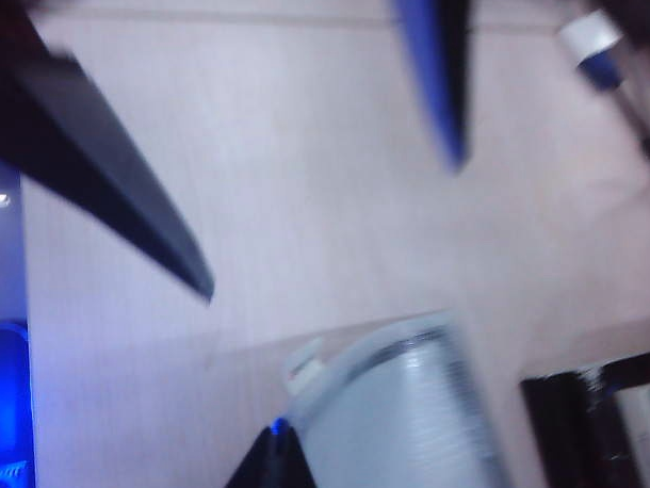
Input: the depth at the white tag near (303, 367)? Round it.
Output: 32 cm
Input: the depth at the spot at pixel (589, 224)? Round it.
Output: 43 cm
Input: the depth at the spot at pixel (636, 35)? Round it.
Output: 50 cm
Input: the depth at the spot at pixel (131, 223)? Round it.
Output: 12 cm
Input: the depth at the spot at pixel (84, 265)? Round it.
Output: 31 cm
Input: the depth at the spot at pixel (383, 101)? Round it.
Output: 41 cm
